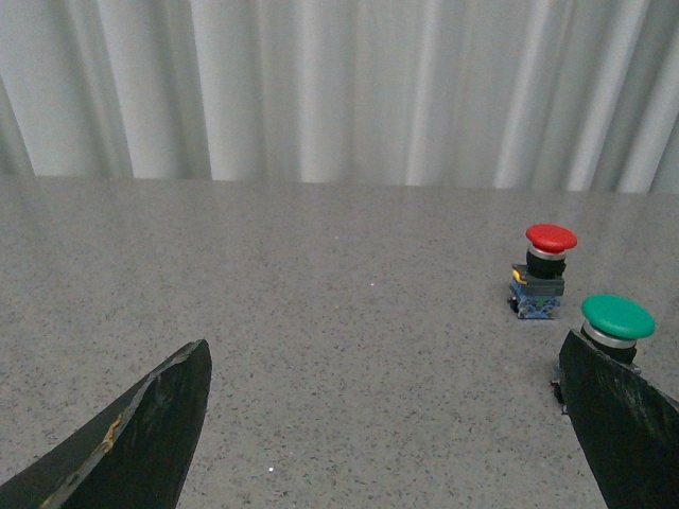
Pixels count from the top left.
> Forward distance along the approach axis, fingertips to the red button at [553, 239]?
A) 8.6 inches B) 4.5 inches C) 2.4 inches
A
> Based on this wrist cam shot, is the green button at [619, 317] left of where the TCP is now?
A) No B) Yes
A
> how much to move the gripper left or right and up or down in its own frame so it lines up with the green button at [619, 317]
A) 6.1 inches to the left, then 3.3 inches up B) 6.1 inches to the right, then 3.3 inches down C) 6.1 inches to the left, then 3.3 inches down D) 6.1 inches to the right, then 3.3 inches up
B
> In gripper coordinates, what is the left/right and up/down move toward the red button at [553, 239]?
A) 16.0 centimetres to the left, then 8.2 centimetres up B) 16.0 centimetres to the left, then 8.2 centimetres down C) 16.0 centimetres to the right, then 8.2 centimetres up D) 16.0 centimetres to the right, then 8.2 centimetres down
D
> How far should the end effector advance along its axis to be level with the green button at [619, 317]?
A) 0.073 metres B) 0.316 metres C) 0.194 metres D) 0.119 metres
D
